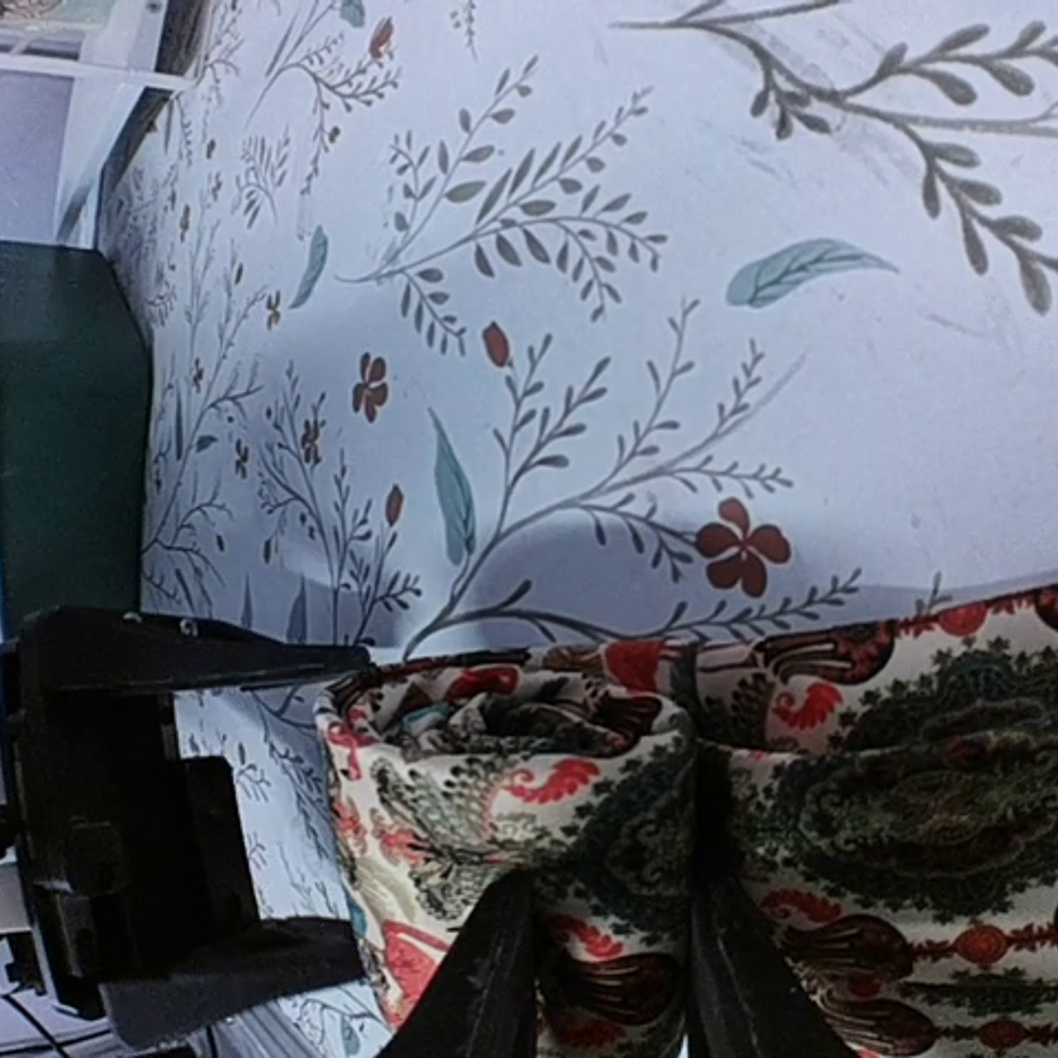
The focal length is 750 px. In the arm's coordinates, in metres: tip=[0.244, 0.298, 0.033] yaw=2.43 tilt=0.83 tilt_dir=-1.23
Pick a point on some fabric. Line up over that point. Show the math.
Fabric: pixel (1010, 816)
Spot straight below the gripper: (717, 844)
Error right in the picture ≈ 0.048 m
Error up in the picture ≈ 0.021 m
Picture right, in the arm's axes = (cos(yaw), sin(yaw)) = (cos(2.43), sin(2.43)) = (-0.757, 0.653)
Picture up, in the arm's axes = (-sin(yaw), cos(yaw)) = (-0.653, -0.757)
Move = error right * picture right + error up * picture up = 0.048 * (-0.757, 0.653) + 0.021 * (-0.653, -0.757) = (-0.050, 0.015) m
Target = tip + move = (0.244, 0.298) + (-0.050, 0.015) = (0.194, 0.313) m
Length of the move = sqrt((-0.050)^2 + 0.015^2) = 0.052 m
Lined up already (within 0.02 m)? 0.052 >= 0.02, so no
